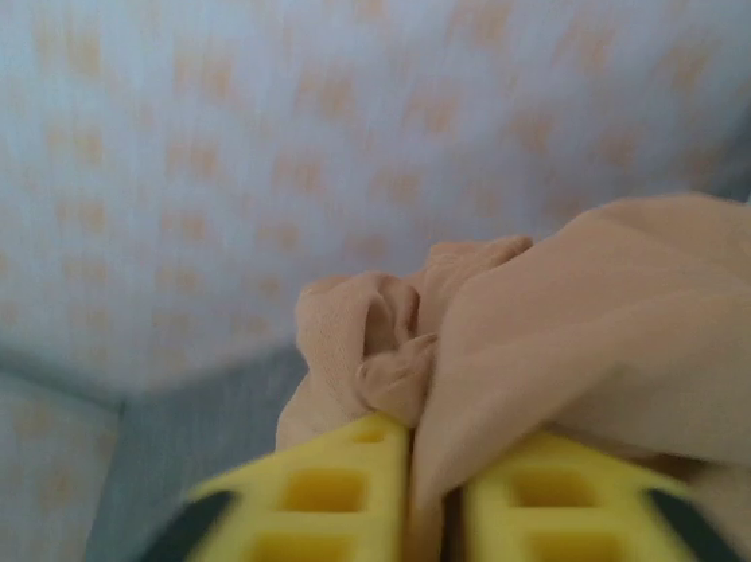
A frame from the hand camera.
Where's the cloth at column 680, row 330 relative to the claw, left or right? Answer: right
